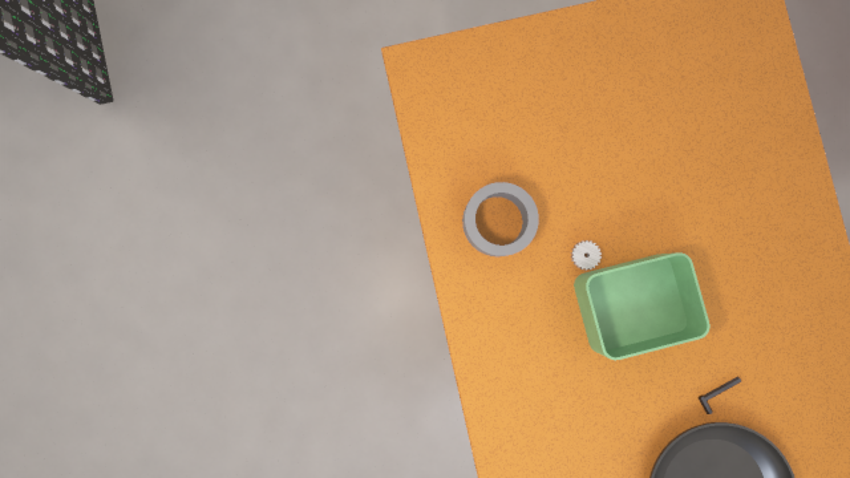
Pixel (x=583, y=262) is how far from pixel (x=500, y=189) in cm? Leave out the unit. 17
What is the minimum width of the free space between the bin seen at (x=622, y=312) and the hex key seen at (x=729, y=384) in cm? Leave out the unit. 9
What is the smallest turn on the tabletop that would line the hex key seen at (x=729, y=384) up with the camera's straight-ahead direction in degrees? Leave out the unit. 59
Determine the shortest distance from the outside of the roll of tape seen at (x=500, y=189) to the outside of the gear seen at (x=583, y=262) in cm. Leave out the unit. 7
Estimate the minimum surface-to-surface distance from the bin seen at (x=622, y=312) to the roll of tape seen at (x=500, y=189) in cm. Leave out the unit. 9
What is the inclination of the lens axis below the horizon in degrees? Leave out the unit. 87
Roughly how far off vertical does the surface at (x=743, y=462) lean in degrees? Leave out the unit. 90
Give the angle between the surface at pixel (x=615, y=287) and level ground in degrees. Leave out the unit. 0
